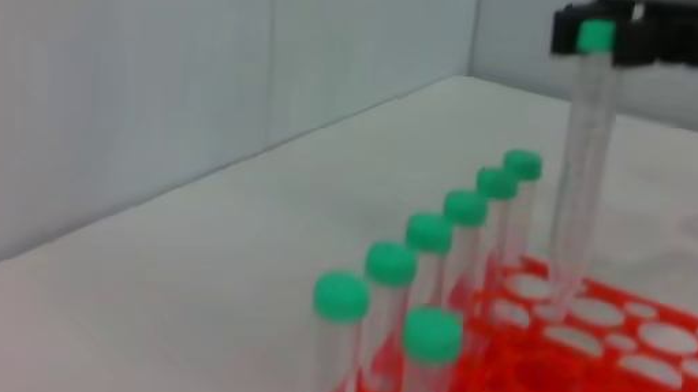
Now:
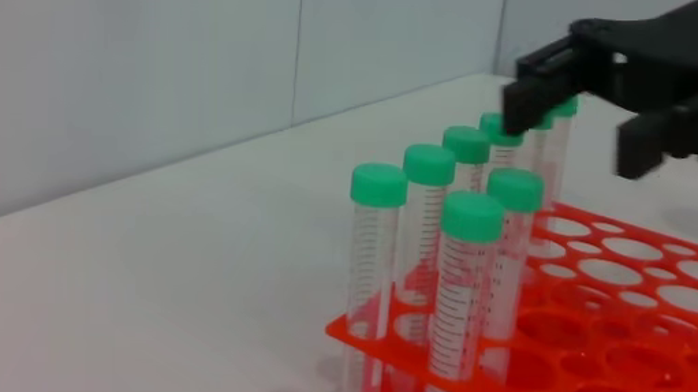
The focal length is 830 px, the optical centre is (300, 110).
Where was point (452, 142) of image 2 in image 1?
[416, 236]
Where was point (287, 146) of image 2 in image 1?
[262, 174]
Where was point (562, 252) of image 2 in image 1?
[526, 318]
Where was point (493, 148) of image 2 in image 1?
[457, 230]
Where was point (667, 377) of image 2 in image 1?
out of view
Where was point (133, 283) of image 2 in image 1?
[108, 350]
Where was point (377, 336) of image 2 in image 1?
out of view
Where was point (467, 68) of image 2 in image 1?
[443, 72]
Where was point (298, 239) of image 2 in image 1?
[272, 288]
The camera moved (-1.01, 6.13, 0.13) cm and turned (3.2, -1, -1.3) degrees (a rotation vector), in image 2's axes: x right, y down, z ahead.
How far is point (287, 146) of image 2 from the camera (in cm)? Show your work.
Same point in image 1: (262, 174)
Lens distortion: small
With the camera's turn undone = (262, 174) rotated by (-3.2, 1, 1.3) degrees = (274, 220)
Shift in y = 220 - 146 = 74 px
Pixels from centre = 220 - 110 = 110 px
Depth = (focal length * move down - pixels from centre * move ahead) / shift = (830 * 6.13 - 110 * 0.13) / 74 = (5087.9 - 14.3) / 74 = 5073.6 / 74 = 68.6 cm
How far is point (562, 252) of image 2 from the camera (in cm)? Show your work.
Same point in image 1: (526, 318)
Lens distortion: small
With the camera's turn undone = (526, 318) rotated by (-3.2, 1, 1.3) degrees = (540, 375)
Shift in y = 375 - 252 = 123 px
Pixels from centre = 375 - 110 = 265 px
Depth = (focal length * move down - pixels from centre * move ahead) / shift = (830 * 6.13 - 265 * 0.13) / 123 = (5087.9 - 34.45) / 123 = 5053.45 / 123 = 41.1 cm
